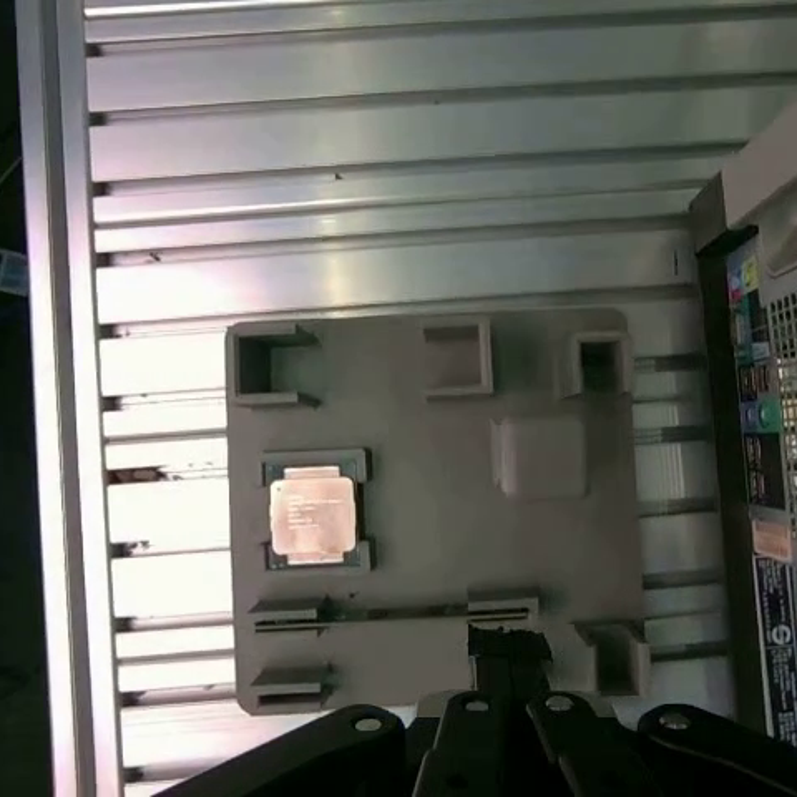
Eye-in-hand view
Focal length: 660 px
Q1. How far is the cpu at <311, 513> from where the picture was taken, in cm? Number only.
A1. 33.4

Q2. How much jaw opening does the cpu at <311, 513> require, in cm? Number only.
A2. 4.4

